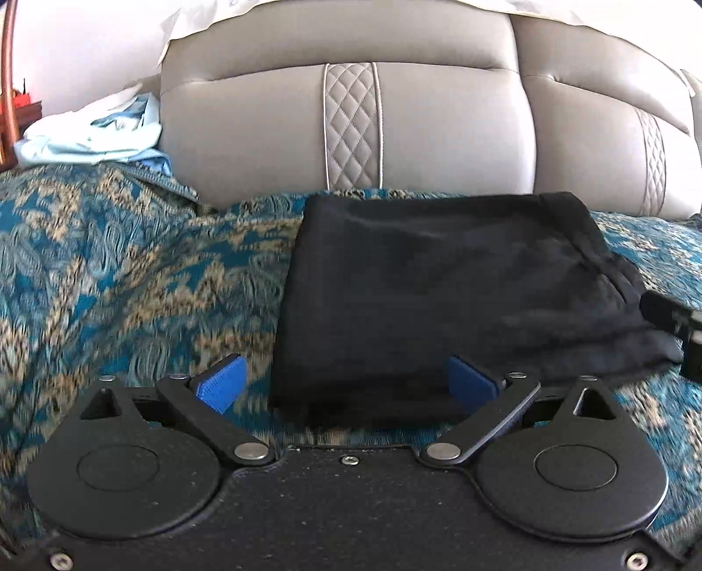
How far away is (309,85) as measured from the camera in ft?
1.468

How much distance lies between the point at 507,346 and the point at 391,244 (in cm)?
13.8

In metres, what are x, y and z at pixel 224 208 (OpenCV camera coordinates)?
(-0.213, -0.115, 0.508)

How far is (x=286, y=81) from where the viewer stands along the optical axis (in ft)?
1.484

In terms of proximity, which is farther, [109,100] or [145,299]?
[109,100]

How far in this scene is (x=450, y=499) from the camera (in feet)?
0.151

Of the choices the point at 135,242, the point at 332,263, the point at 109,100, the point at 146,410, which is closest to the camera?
the point at 146,410

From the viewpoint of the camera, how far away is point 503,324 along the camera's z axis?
0.610 ft

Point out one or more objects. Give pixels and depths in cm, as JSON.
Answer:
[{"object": "grey padded headboard", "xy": [395, 132], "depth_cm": 46.0}]

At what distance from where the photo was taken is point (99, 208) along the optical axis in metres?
0.337

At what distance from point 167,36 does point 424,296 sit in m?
0.665

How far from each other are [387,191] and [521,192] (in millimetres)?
245

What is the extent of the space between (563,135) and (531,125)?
70 mm

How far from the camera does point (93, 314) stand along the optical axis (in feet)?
0.887

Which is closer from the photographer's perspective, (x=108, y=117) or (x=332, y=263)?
(x=332, y=263)

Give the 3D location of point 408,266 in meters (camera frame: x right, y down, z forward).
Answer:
(0.043, -0.008, 0.250)

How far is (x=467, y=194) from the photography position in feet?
1.644

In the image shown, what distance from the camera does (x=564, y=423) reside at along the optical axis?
6.1 centimetres
